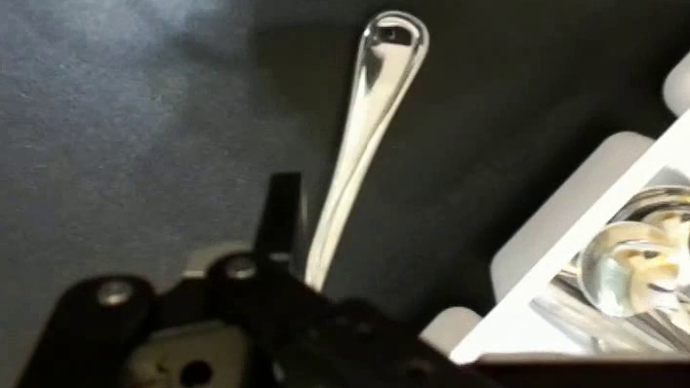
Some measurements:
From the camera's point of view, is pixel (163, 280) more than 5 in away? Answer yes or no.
yes
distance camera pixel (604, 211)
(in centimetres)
about 22.3 cm
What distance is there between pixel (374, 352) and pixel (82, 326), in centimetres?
about 4.2 cm
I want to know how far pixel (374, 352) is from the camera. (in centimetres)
about 9.0 cm
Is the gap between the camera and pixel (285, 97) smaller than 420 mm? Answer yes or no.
yes
